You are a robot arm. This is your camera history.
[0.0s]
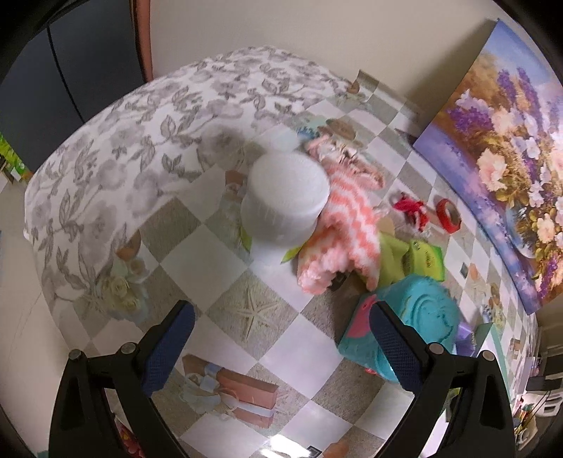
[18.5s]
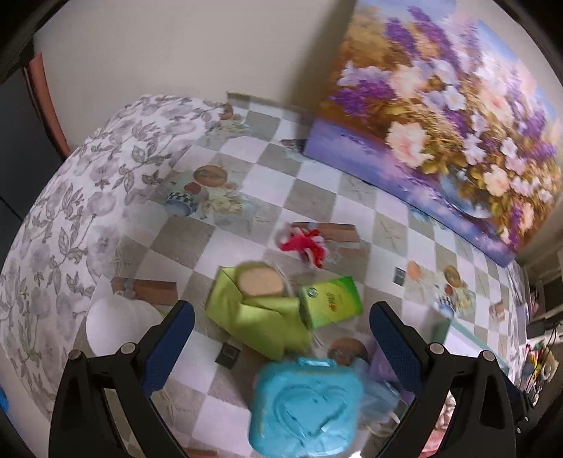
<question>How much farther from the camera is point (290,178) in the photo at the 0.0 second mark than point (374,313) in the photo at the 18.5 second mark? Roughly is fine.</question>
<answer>2 centimetres</answer>
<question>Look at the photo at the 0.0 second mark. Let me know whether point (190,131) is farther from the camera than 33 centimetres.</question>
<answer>No</answer>
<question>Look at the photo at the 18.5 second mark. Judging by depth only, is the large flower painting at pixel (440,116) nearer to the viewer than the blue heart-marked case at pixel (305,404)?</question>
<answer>No</answer>
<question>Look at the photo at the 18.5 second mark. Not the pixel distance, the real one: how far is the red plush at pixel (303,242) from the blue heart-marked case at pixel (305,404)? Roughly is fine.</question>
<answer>Approximately 17 centimetres</answer>
